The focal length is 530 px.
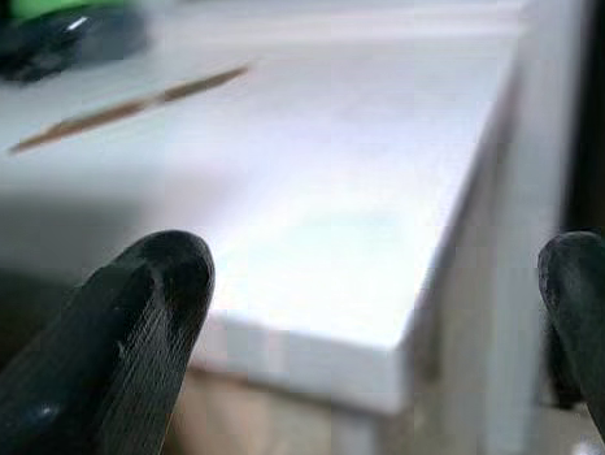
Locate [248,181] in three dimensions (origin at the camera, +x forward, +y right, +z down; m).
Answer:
(0.344, -0.034, -0.030)

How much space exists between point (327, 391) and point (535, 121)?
55.4 centimetres

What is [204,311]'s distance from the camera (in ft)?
0.346

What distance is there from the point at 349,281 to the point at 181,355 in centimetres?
15.7

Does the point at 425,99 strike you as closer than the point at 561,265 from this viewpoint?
No

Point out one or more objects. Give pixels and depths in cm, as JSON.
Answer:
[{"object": "thin brown stick", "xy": [130, 109], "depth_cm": 50.7}]

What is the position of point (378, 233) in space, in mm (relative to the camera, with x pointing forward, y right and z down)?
(270, 39, 3)

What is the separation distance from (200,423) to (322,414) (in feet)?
0.276

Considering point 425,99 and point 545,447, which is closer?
point 425,99

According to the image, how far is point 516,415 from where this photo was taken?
92.1 cm

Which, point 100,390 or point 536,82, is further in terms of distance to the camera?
point 536,82

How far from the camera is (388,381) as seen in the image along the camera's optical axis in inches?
8.31

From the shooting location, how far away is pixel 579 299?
0.087 m

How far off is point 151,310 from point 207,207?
0.250 meters

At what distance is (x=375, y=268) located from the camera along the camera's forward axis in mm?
248

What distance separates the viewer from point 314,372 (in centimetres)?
22.1

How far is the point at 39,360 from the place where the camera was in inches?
2.55

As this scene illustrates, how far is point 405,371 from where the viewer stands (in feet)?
0.699
